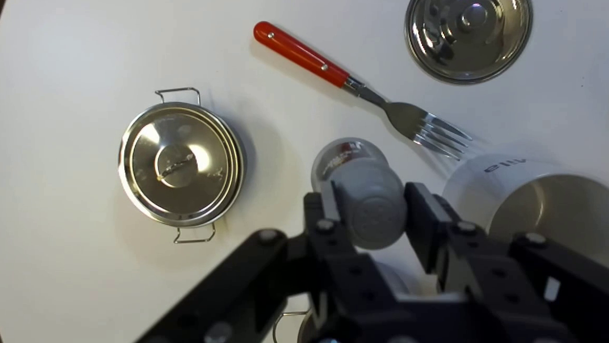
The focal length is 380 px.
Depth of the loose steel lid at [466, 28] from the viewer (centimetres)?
29.5 centimeters
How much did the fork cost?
Can't tell from the photo.
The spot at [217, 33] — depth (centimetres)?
32.4 centimeters
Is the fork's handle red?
Yes, the fork's handle is red.
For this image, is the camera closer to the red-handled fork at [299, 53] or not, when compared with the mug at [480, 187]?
No
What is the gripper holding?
A grey, rounded-top object.
